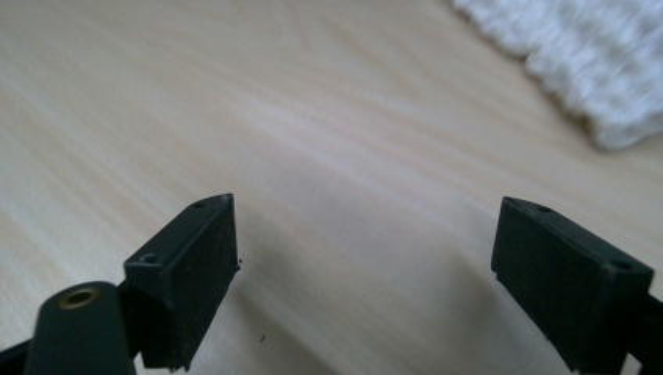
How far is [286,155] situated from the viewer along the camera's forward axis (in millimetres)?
129

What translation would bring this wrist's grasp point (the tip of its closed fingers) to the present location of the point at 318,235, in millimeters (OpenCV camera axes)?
(-13, 9, 1)

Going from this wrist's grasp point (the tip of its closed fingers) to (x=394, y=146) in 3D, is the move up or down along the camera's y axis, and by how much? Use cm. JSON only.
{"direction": "up", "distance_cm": 2.3}

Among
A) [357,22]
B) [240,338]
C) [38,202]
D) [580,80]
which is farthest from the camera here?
[357,22]

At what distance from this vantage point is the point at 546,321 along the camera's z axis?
0.240 feet

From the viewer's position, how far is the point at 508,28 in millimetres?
156

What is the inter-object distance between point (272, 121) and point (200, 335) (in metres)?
0.09

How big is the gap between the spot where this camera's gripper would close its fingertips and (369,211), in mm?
7

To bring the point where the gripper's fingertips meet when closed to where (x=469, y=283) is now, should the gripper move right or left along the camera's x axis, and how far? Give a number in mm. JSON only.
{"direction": "right", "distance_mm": 34}

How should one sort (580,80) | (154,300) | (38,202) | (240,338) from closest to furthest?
(154,300)
(240,338)
(38,202)
(580,80)

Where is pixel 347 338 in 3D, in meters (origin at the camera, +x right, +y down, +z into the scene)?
(0.005, 0.043, 0.097)

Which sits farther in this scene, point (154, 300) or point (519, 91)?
point (519, 91)

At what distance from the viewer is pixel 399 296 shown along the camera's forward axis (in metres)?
0.10

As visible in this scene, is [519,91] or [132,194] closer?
[132,194]

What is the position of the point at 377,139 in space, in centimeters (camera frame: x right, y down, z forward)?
(1.8, -1.9, 13.3)

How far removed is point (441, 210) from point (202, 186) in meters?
0.09

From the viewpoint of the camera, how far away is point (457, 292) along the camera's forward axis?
0.10 metres

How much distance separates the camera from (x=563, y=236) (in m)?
0.07

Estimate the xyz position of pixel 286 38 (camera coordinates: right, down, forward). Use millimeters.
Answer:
(-21, -72, 162)

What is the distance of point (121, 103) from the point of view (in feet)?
0.46

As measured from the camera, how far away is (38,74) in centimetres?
14.9

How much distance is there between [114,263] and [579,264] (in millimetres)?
124

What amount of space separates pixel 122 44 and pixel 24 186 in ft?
0.26

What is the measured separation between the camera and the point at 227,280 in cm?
8.3

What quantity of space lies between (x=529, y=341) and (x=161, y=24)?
202mm

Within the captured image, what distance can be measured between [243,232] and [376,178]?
50mm

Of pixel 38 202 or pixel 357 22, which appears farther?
pixel 357 22
